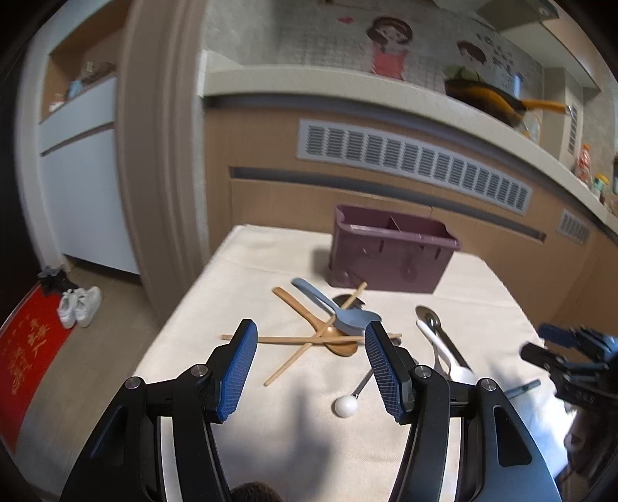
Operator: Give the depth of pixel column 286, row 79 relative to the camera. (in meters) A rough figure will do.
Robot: 0.33
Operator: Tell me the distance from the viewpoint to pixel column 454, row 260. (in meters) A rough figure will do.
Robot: 0.47
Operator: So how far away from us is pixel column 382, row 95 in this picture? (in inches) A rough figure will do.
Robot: 13
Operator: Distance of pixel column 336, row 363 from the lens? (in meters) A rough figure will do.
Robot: 0.24
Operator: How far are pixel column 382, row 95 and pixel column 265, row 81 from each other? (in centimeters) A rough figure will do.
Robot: 21
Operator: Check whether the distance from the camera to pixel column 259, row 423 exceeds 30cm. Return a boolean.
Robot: False
